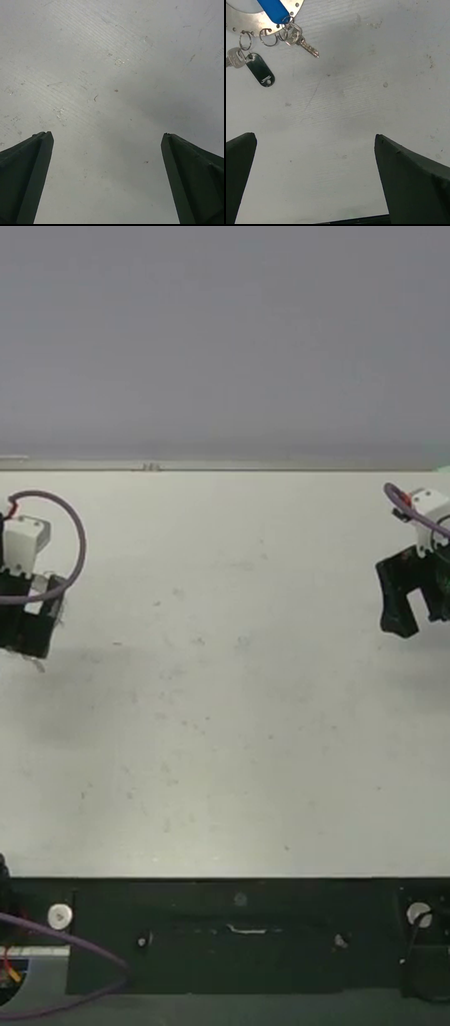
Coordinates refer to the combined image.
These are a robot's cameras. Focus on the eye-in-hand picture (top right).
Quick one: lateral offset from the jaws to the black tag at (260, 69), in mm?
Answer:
78 mm to the left
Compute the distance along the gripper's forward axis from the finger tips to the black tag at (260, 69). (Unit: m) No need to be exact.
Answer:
0.14 m
